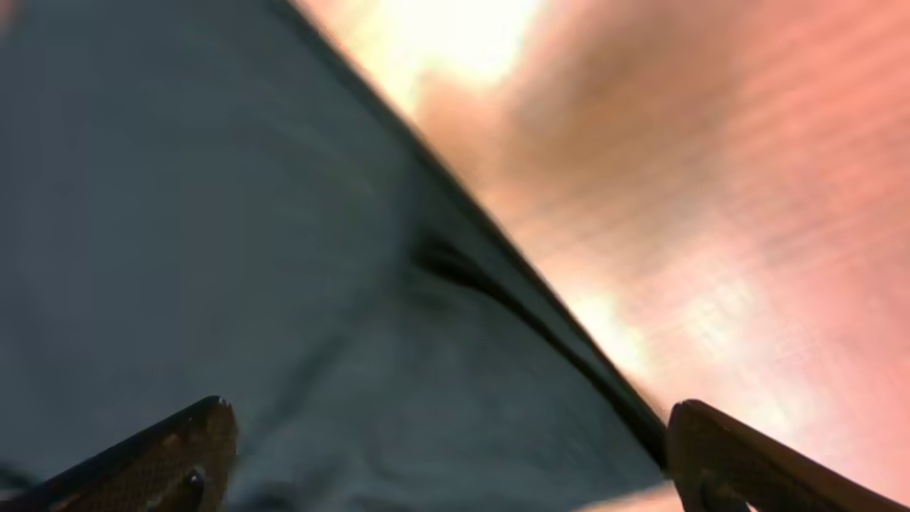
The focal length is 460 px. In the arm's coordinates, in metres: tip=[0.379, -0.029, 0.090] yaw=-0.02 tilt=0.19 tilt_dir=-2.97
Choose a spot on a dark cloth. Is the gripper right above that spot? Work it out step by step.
Dark cloth: pixel (253, 260)
Spot straight below the gripper: (499, 236)
Gap right in the image ~ -0.111 m
Gap up in the image ~ -0.023 m
Image right, in the arm's axes = (cos(yaw), sin(yaw)) = (cos(-0.02), sin(-0.02)) = (1.000, -0.020)
Image up, in the arm's axes = (-sin(yaw), cos(yaw)) = (0.020, 1.000)
Move = gap right * image right + gap up * image up = -0.111 * (1.000, -0.020) + (-0.023) * (0.020, 1.000) = (-0.111, -0.021) m
Goal = tip + move = (0.379, -0.029) + (-0.111, -0.021) = (0.268, -0.050) m
Distance to move = sqrt((-0.111)**2 + (-0.021)**2) = 0.113 m
Lined up (within 0.02 m)? 0.113 >= 0.02, so no
